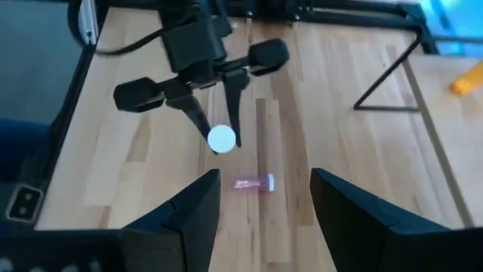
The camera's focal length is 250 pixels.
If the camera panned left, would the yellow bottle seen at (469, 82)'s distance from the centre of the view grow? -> yes
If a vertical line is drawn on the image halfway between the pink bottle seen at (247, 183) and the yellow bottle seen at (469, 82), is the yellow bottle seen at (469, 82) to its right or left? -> right
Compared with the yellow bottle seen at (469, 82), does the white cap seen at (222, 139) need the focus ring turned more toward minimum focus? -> yes
